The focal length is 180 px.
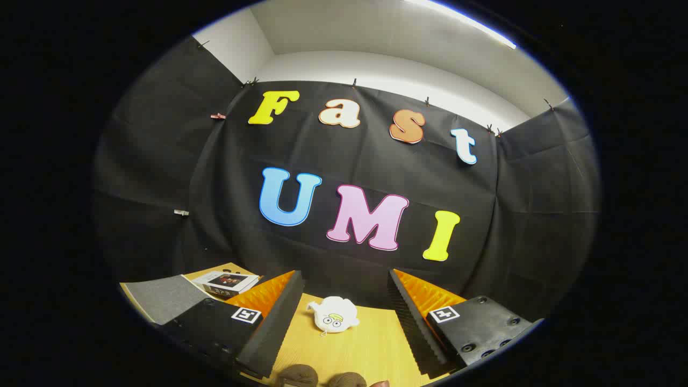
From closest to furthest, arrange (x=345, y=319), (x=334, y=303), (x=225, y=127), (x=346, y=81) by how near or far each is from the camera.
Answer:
1. (x=345, y=319)
2. (x=334, y=303)
3. (x=225, y=127)
4. (x=346, y=81)

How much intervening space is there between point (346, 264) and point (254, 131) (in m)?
1.024

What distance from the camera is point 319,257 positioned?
0.817 meters

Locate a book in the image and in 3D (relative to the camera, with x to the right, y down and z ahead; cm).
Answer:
(226, 282), at (-45.5, 34.9, 46.6)

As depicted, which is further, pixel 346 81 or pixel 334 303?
pixel 346 81

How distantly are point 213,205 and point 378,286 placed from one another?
3.524ft

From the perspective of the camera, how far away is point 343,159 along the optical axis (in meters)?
0.884

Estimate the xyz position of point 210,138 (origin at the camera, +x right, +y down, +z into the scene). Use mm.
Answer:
(-944, -487, 860)

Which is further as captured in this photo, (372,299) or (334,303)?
(372,299)

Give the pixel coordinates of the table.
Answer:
(371, 349)

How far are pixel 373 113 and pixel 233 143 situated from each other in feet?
2.917

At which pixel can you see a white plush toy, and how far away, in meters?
(334, 314), 0.463 meters

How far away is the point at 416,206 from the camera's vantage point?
0.855 metres

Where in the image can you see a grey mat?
(160, 298)

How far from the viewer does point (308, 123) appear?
91.0 centimetres

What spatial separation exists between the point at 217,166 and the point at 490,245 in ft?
5.845

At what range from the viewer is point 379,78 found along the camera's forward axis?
1.027m

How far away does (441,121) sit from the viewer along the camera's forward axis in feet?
3.077

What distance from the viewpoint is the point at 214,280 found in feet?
1.548

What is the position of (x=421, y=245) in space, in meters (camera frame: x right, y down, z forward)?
(0.372, 0.266, 0.829)

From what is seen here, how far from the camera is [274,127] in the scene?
90.5 centimetres
